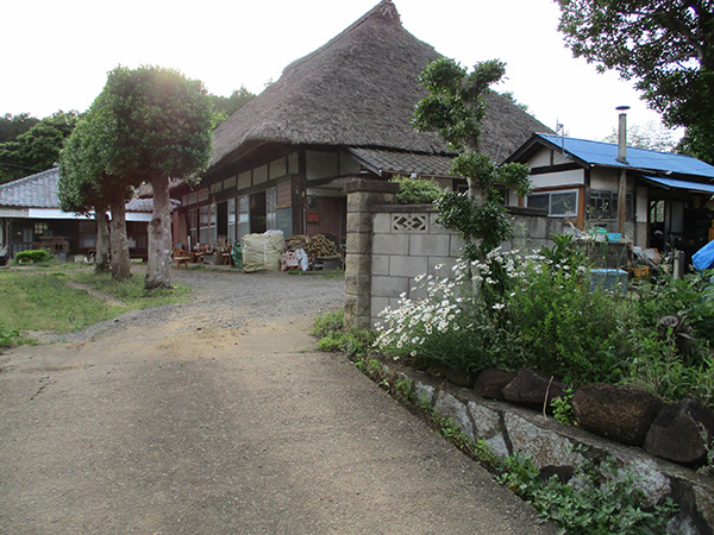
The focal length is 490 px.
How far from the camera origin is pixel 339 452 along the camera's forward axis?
9.71ft

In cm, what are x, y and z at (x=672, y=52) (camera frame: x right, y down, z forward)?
(628, -427, 964)

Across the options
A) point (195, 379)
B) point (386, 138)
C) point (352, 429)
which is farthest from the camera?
point (386, 138)

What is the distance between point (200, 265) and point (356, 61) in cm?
860

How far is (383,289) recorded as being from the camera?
467cm

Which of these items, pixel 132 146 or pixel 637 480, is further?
pixel 132 146

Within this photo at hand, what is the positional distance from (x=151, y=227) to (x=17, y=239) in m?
18.4

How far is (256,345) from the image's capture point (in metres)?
5.00

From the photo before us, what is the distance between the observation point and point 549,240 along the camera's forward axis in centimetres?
480

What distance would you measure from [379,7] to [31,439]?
18.7m

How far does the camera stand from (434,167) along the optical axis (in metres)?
12.2

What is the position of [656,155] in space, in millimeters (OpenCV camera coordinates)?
(8535, -3207, 13836)

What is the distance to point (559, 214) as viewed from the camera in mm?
11398

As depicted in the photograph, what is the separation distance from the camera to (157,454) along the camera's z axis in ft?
9.44

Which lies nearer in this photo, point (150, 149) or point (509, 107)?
point (150, 149)

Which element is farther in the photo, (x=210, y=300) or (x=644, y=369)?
(x=210, y=300)

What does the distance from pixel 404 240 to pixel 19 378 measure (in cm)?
353

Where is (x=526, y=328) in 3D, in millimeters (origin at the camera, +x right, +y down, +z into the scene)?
(1084, 392, 3102)

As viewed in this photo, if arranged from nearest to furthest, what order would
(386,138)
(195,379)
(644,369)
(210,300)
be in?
1. (644,369)
2. (195,379)
3. (210,300)
4. (386,138)

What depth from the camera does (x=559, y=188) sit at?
11.5 meters

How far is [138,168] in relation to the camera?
29.8 ft

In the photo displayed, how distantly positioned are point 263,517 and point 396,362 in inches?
72.7

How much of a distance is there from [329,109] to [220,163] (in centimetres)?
443
